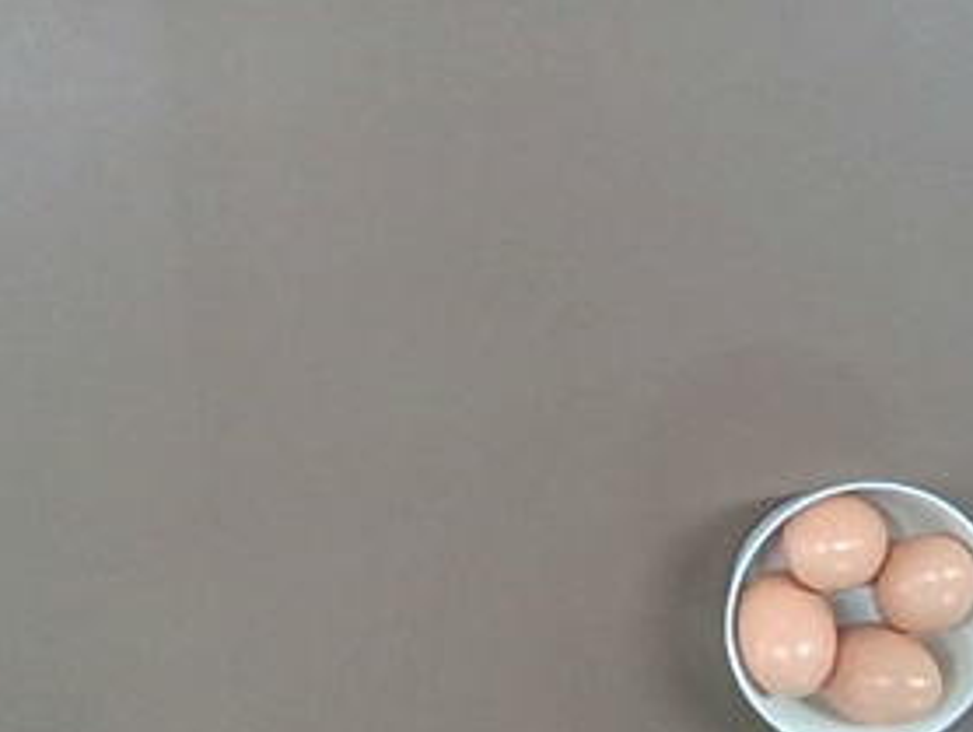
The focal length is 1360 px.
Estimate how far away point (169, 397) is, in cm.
59.5
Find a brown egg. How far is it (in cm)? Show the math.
Pixel: (782, 628)
Endpoints: (785, 576), (785, 695)
Size in pixels = 695 - 576 = 119 px
Real size: about 4.9 cm
Depth = focal length * real size / size in pixels = 1360 * 4.9 / 119 = 56.0 cm
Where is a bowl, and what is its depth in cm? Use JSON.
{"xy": [971, 649], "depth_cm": 58.1}
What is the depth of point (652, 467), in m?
0.60
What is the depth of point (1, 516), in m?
0.60
